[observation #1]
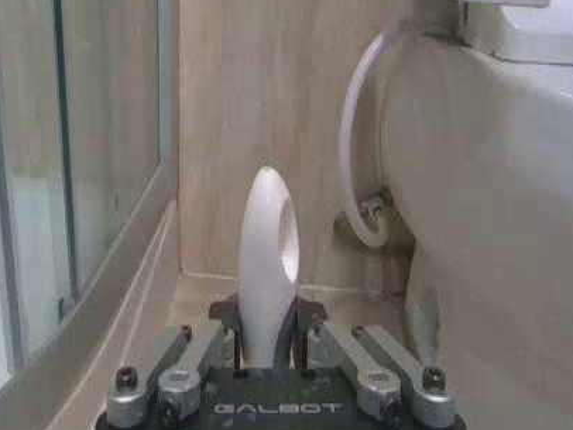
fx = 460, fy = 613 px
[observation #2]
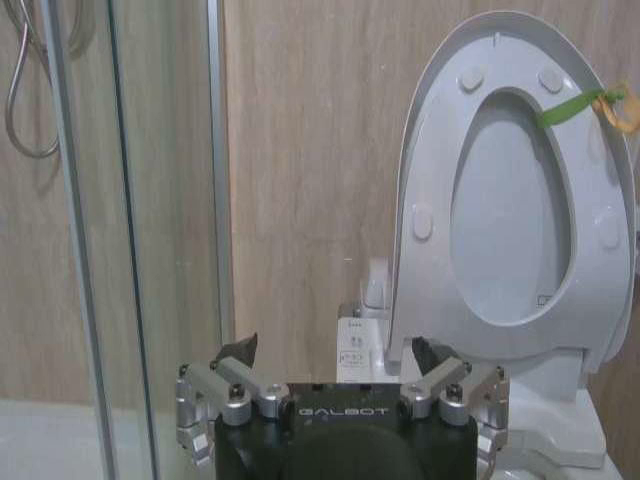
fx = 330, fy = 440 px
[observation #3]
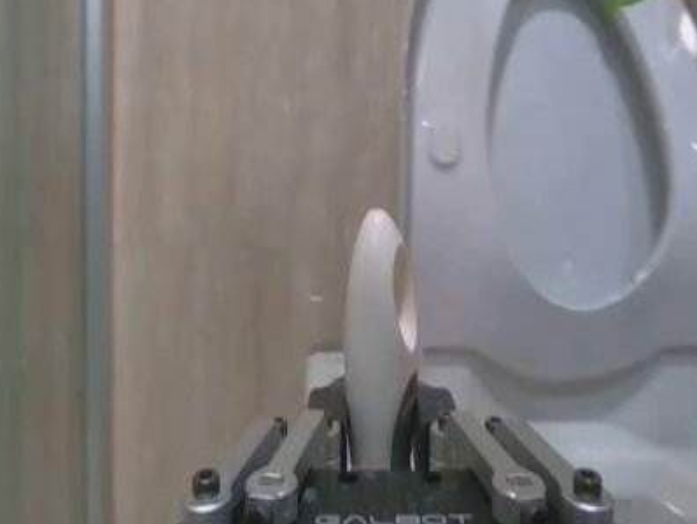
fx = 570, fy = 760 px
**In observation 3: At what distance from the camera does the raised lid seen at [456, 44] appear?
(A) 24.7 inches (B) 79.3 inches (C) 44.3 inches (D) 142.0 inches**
(A)

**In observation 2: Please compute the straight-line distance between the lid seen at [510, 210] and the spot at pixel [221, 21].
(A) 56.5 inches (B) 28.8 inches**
(B)

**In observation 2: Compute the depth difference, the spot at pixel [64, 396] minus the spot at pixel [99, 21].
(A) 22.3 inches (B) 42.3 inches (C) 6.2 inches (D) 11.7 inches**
(A)

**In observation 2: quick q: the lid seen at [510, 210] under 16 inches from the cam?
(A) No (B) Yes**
(A)

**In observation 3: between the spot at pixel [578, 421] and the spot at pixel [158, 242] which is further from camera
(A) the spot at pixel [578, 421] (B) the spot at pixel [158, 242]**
(B)

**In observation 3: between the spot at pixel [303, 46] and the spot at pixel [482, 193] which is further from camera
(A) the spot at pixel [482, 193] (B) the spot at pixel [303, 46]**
(B)

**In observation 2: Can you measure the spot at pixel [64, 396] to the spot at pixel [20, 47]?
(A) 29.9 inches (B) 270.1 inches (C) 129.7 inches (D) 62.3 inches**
(A)

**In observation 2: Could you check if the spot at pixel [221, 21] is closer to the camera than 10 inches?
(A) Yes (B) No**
(B)

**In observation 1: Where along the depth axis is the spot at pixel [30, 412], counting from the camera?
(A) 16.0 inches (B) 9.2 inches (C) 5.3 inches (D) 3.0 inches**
(A)

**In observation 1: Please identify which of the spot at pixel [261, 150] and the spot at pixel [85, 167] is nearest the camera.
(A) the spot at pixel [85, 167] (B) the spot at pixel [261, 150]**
(A)

